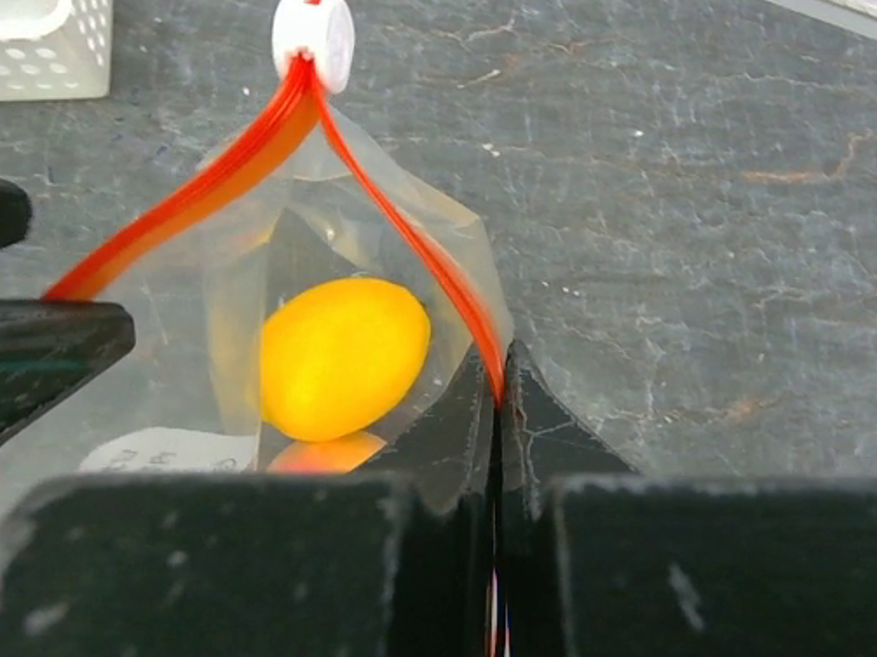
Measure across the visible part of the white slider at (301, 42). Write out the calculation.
True size ~ 1.5 cm
Edges: (272, 41), (353, 45)
Size in pixels = sqrt((353 - 272)**2 + (45 - 41)**2) = 81 px
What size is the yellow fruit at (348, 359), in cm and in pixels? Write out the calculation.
True size ~ 7.4 cm
Edges: (260, 359), (424, 359)
Size in pixels = 424 - 260 = 164 px
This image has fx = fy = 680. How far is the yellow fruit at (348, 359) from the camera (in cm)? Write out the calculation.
Distance from the camera = focal length * true size / size in pixels = 680 * 7.4 / 164 = 30.7 cm
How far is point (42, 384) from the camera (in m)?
0.12
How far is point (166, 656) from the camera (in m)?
0.03
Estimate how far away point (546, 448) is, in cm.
8.7
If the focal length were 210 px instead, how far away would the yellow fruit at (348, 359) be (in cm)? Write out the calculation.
Distance from the camera = focal length * true size / size in pixels = 210 * 7.4 / 164 = 9.5 cm
